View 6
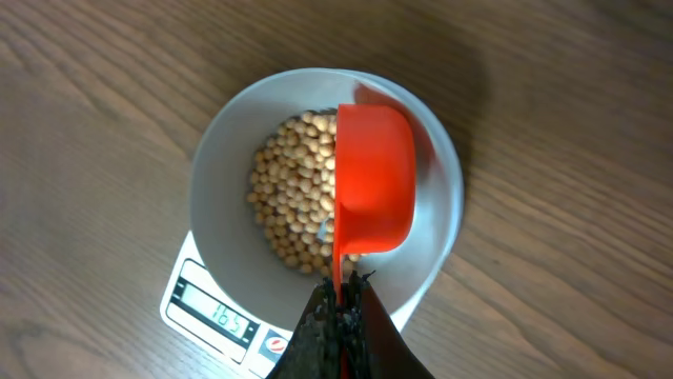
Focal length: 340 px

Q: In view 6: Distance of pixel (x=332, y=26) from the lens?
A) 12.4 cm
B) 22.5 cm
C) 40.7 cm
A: B
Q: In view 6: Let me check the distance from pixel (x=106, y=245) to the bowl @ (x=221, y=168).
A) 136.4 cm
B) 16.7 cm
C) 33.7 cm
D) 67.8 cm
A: B
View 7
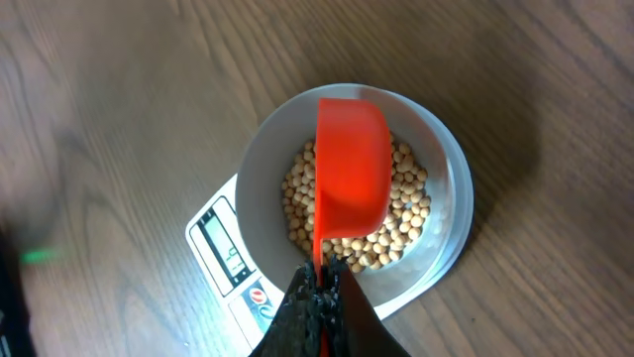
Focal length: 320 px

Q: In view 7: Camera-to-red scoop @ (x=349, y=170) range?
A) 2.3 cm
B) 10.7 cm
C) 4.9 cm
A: B
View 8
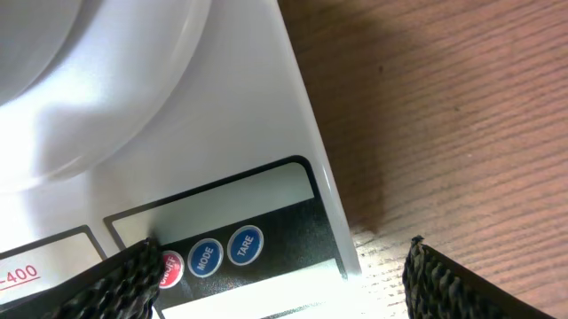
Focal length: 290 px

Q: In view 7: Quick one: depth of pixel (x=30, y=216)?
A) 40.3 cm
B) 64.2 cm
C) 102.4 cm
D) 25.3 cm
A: A
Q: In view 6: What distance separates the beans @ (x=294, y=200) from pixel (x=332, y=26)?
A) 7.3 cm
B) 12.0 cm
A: B
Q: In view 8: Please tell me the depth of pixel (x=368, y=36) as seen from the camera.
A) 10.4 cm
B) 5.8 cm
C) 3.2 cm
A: A
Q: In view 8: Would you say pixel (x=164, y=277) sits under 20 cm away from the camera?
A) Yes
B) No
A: A
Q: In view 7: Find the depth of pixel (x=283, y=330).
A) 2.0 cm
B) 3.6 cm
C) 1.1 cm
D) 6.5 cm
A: D
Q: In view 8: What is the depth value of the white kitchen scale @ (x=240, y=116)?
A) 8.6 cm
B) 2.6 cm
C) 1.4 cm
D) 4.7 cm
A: A
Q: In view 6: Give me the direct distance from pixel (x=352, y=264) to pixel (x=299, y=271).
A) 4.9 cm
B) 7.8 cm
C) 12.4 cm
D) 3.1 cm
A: D
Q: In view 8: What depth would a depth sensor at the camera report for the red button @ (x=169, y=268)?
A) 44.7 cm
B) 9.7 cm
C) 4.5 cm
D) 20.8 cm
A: B
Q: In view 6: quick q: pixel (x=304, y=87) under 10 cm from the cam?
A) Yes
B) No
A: B
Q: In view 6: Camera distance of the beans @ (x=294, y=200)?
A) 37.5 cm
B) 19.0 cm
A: B
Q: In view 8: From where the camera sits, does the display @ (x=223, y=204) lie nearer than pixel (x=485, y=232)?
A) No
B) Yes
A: B
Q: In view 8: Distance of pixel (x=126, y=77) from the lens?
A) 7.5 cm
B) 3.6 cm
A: A
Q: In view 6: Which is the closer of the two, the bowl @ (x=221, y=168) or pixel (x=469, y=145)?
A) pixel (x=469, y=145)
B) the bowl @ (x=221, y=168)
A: B
